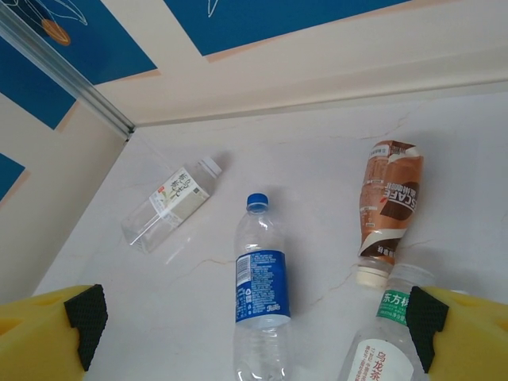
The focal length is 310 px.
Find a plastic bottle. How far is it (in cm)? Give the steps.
Pixel: (189, 186)
Opposite edges: (129, 243), (215, 162)
Apparent size = √((215 - 129)² + (243 - 162)²) = 118 px
Actual size ≈ 19.4 cm
Distance = focal length × actual size / apparent size = 310 × 19.4 / 118 = 51.0 cm
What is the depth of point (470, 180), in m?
0.35
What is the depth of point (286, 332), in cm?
33.9
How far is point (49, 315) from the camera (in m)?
0.07
